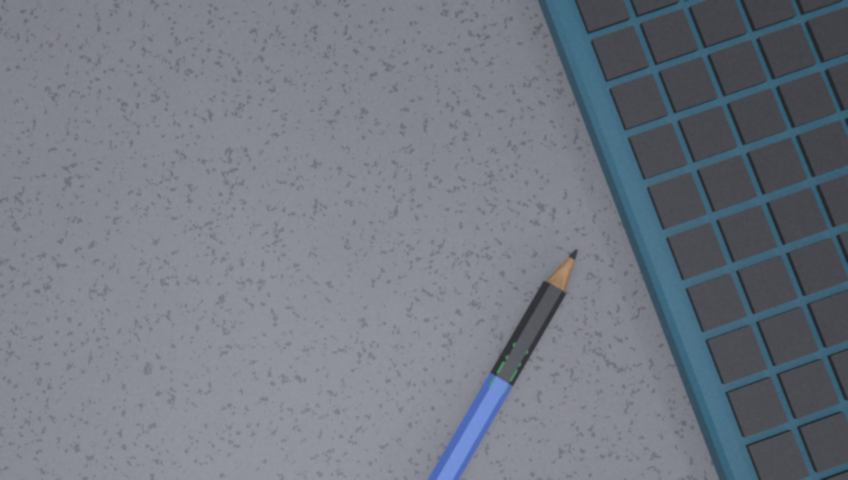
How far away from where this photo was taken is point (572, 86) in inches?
12.45

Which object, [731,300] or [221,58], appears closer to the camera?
[731,300]

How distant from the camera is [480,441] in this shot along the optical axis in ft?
0.988

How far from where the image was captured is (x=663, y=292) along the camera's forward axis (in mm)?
298

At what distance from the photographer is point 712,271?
0.981ft

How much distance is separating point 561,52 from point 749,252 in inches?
3.89

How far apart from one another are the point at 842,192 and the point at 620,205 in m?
0.077

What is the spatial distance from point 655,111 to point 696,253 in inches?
2.06

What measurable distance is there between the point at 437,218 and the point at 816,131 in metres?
0.139

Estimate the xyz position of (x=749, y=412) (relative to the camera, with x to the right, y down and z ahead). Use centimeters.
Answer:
(11.1, 5.9, 29.0)

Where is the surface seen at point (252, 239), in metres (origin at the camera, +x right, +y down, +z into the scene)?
(-0.064, 0.000, 0.315)

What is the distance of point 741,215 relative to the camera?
0.298 metres

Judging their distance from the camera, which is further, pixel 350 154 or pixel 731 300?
pixel 350 154

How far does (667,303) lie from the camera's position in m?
0.298

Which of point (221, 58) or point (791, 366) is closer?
point (791, 366)

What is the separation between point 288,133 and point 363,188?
0.035 meters

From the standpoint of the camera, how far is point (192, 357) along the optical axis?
12.20 inches

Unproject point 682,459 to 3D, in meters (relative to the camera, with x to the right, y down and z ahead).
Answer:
(0.093, 0.079, 0.305)

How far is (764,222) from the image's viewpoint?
0.978 feet

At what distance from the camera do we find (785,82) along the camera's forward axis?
1.007ft

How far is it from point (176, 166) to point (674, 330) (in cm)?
19.1
